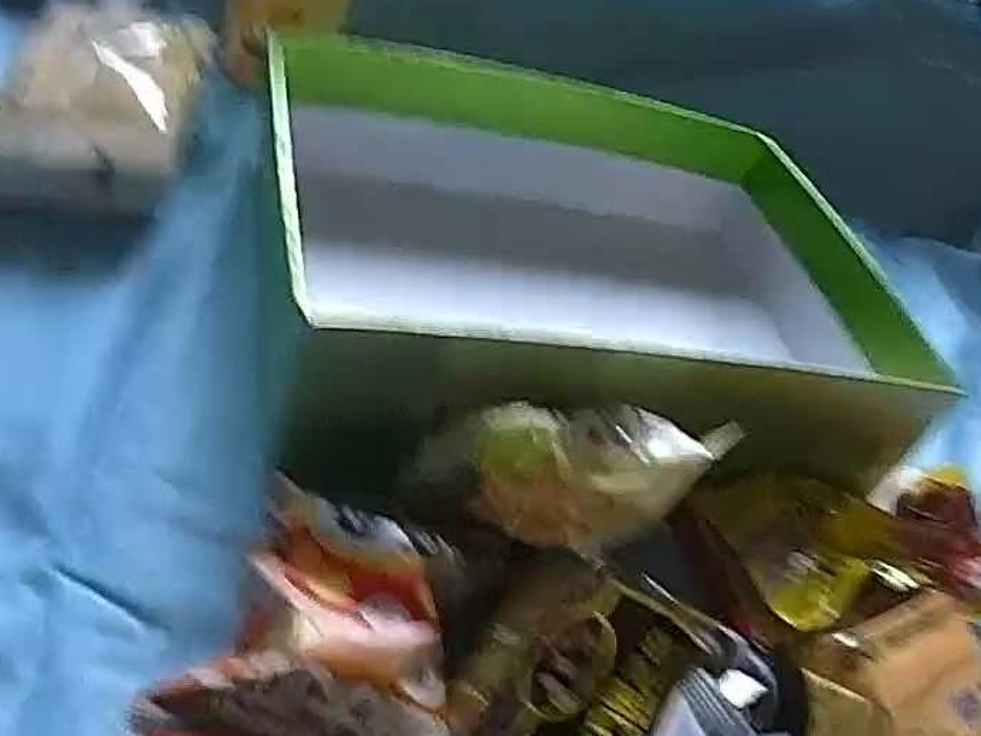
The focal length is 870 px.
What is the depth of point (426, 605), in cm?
21.2
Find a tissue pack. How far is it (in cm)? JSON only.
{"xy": [88, 112], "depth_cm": 31.8}
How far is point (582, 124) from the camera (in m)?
0.400
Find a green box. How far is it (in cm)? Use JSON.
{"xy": [834, 247], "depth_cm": 36.6}
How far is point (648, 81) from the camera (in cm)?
53.8
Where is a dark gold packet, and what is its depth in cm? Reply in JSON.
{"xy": [579, 659], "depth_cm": 22.9}
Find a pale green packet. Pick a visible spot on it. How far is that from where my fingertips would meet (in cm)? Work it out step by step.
Where the fingertips would meet: at (368, 721), depth ≈ 13.1 cm
Pale green packet: at (548, 468), depth ≈ 23.1 cm
Ahead = object depth - fingertip depth = 23.1 - 13.1 = 10.0 cm
Right of the fingertips ≈ 4.8 cm
Down from the fingertips ≈ -4.2 cm
Straight-line distance = √(ahead² + right² + down²) = √(10.0² + 4.8² + (-4.2)²) = 11.9 cm
